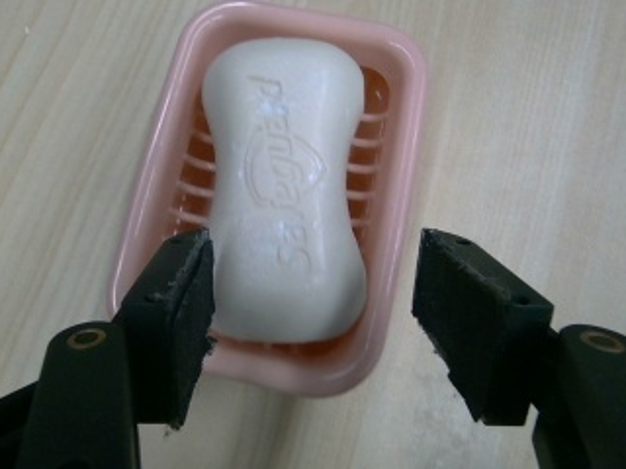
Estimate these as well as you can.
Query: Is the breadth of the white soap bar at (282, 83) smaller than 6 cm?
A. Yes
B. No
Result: A. Yes
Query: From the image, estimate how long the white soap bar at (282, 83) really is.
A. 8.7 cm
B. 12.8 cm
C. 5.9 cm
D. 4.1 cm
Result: A. 8.7 cm
